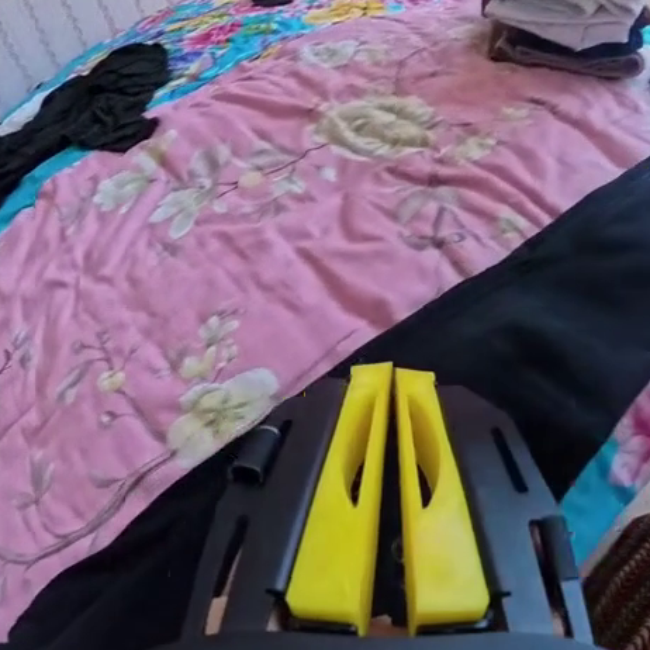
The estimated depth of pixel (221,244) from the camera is 0.457 m.
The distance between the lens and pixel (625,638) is 0.338 m.
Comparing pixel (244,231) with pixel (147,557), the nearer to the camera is pixel (147,557).
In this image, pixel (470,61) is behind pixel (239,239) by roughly 0.147 m.
